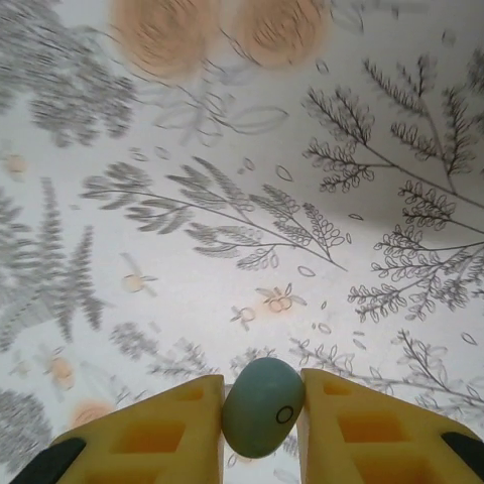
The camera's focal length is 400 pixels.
fingertips—the earbud distance? Answer: ~1.3 centimeters
